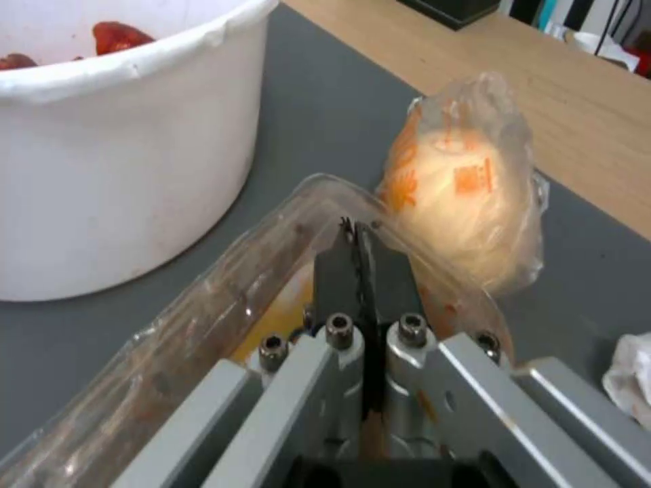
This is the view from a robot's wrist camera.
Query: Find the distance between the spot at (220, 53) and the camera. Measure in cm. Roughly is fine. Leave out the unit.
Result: 13
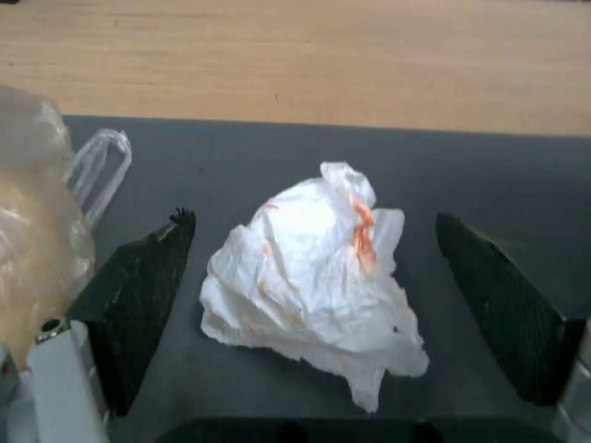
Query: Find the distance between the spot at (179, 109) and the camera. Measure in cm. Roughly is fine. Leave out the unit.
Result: 21
